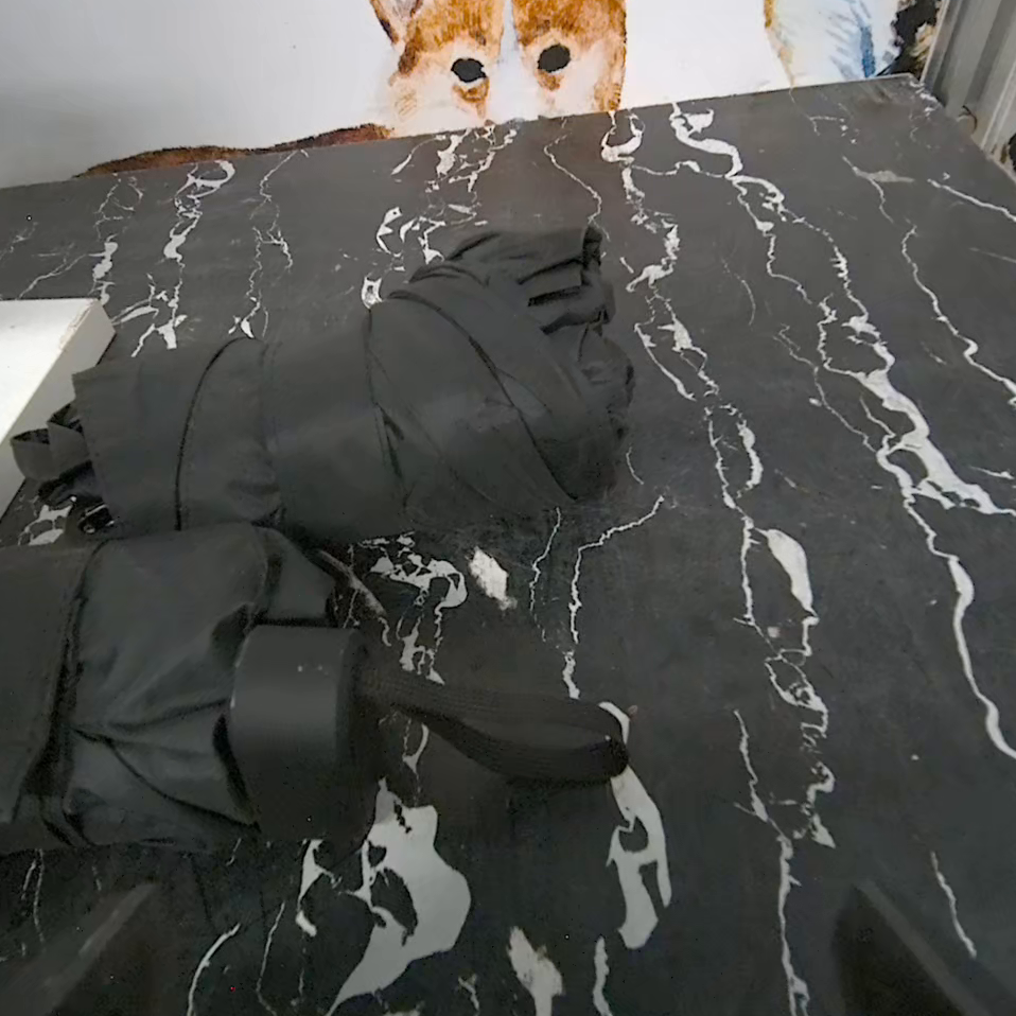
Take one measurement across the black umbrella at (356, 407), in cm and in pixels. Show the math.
Real size ≈ 15.7 cm
Opposite edges: (39, 482), (619, 346)
Size in pixels = sqrt((619 - 39)^2 + (482 - 346)^2) = 596 px
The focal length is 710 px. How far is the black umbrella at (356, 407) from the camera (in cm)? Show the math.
Depth = focal length * real size / size in pixels = 710 * 15.7 / 596 = 18.7 cm
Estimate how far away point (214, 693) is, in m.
0.14
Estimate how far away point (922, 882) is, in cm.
15.3
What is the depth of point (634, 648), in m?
0.19
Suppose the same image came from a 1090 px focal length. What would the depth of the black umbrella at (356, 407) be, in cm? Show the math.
Depth = focal length * real size / size in pixels = 1090 * 15.7 / 596 = 28.7 cm
